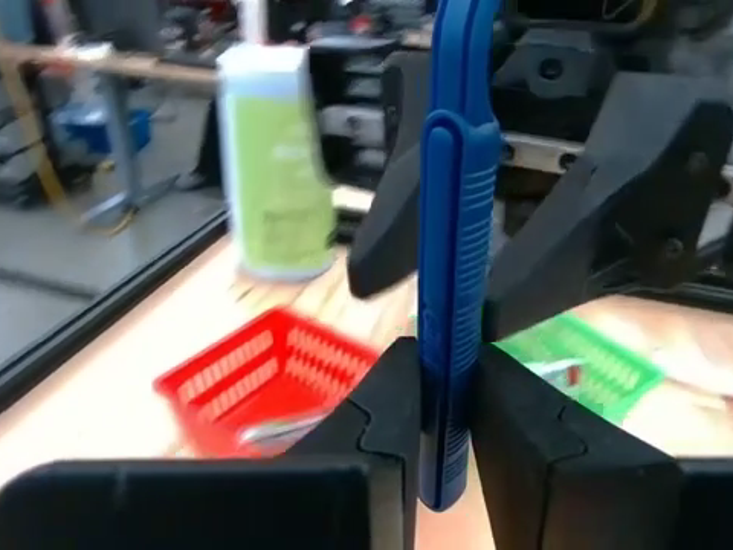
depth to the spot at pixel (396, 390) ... 0.079 m.
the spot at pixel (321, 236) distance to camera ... 0.515 m.
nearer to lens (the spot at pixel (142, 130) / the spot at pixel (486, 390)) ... The spot at pixel (486, 390).
